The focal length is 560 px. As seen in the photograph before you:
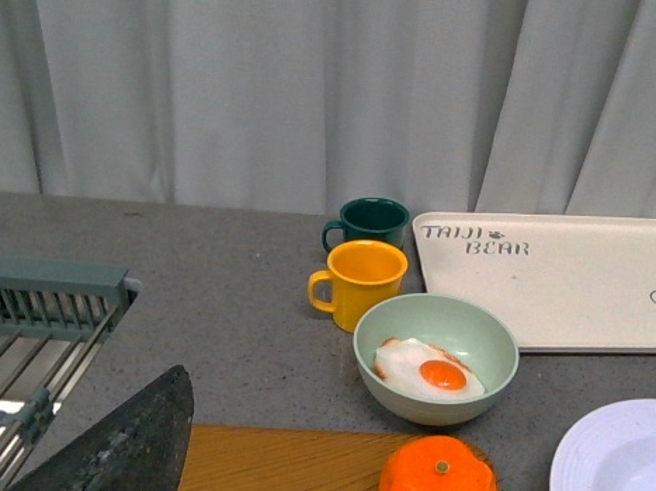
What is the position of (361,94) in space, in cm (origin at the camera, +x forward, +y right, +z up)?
(68.4, 4.2, 18.0)

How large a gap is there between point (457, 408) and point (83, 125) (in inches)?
23.28

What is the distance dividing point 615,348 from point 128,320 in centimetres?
47.9

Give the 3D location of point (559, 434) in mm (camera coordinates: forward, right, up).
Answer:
(437, 190, -155)

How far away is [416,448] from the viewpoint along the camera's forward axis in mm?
342

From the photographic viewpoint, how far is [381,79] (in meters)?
0.67

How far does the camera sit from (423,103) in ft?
2.21

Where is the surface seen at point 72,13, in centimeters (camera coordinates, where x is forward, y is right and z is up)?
(66.6, -28.5, 25.9)

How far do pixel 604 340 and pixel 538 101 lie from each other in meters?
0.29

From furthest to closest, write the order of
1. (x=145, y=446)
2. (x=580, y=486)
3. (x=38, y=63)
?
(x=38, y=63) > (x=580, y=486) > (x=145, y=446)

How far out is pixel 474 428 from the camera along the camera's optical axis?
44.3 cm

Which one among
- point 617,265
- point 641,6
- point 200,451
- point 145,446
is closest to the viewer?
point 145,446

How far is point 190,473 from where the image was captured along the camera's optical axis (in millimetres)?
391

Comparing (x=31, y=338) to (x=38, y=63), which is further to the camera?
(x=38, y=63)

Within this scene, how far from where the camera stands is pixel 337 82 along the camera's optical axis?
2.237 feet

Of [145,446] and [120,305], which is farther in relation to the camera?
[120,305]

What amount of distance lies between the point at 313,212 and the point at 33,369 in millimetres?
377

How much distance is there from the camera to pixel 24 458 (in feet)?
1.53

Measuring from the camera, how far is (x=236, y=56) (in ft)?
2.21

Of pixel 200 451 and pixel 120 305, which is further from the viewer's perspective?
pixel 120 305

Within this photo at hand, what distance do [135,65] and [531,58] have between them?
465mm

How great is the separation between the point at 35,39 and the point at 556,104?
62.8 cm

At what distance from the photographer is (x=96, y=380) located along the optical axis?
49.1 cm
